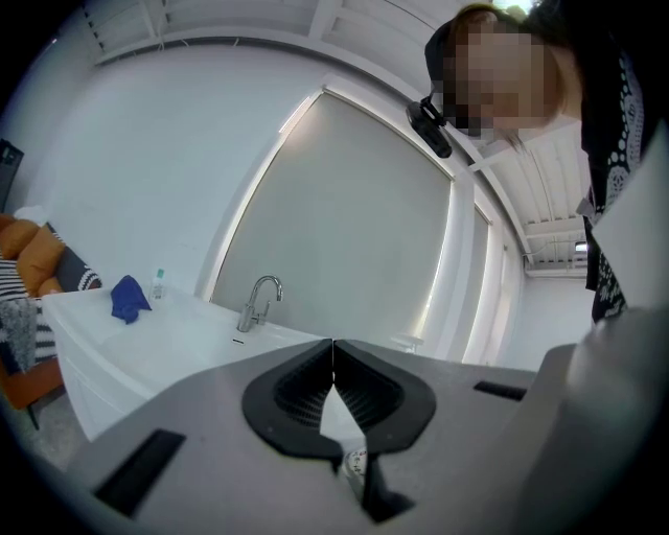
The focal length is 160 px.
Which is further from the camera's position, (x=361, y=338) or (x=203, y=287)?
(x=361, y=338)

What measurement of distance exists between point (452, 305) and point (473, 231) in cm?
81.3

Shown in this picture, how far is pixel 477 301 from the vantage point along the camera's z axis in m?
1.568

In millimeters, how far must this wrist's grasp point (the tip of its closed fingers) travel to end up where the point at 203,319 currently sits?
663

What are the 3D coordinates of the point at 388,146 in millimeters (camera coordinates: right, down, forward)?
(489, -1022, 1125)

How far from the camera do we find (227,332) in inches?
20.26

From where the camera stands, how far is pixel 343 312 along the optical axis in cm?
98.4

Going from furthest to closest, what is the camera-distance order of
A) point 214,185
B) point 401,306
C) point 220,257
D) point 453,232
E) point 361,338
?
point 453,232 → point 401,306 → point 361,338 → point 220,257 → point 214,185

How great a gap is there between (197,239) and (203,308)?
300 millimetres

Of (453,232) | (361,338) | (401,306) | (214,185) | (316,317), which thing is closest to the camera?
(214,185)

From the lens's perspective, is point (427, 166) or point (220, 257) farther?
point (427, 166)

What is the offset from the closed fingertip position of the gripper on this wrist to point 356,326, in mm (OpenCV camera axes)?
(164, 358, 907)

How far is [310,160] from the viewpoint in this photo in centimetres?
91.6

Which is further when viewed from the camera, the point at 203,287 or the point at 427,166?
the point at 427,166

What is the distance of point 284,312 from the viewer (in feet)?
2.821

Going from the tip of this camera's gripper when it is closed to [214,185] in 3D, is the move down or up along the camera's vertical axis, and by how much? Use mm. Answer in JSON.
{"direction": "up", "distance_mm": 426}

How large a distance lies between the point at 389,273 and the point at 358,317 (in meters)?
0.388

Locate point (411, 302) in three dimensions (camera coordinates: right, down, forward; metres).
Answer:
(0.650, 0.301, 1.189)

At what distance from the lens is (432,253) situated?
1.273 meters

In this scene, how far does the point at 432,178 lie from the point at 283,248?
1.552 meters

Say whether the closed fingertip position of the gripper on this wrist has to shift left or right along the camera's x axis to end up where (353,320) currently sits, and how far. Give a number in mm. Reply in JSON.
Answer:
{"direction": "right", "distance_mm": 141}

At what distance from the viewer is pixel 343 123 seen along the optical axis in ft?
3.263

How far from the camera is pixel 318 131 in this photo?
3.061 ft

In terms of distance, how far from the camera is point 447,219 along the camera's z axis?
1.365 meters

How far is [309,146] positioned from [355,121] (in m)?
0.535

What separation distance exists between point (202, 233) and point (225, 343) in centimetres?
47.2

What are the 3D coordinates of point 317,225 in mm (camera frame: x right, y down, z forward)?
(-85, -243, 928)
